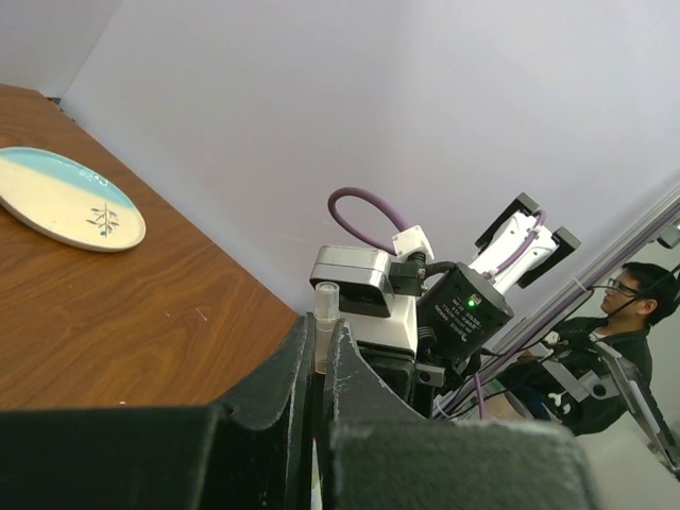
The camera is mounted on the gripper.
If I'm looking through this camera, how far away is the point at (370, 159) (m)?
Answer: About 0.812m
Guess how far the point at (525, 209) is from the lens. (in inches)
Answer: About 19.5in
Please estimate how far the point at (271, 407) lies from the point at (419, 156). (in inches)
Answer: About 30.5in
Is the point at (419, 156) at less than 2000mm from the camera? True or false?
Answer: True
